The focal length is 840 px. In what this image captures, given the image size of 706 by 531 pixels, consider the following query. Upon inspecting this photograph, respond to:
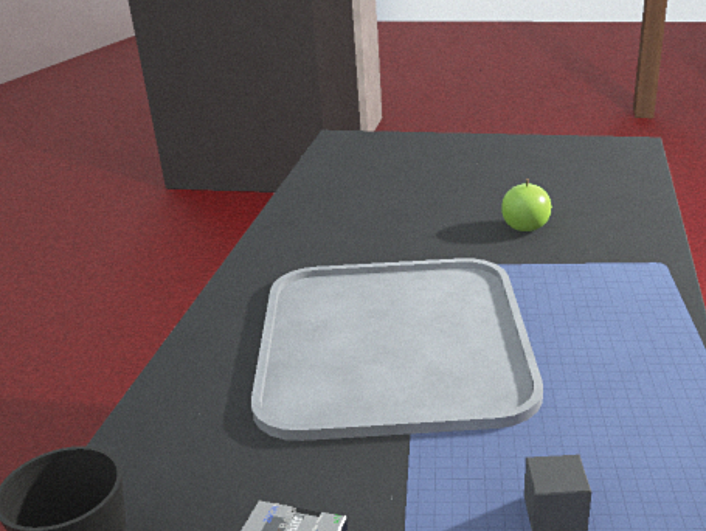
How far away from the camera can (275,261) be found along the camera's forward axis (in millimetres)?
1034

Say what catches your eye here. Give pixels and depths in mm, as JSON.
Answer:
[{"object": "block", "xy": [557, 494], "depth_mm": 591}, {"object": "tray", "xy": [393, 351], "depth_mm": 836}]

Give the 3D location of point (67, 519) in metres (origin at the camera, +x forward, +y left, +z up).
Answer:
(0.623, 0.209, -0.187)

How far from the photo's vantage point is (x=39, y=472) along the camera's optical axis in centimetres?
60.4

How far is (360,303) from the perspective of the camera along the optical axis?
924 millimetres

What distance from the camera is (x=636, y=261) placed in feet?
3.190

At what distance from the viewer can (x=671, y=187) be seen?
1.154 m

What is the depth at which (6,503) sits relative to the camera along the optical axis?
0.577m

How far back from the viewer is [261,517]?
0.515 meters

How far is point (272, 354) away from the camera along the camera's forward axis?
84.7cm

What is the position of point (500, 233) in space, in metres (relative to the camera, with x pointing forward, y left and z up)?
(1.061, -0.188, 0.040)
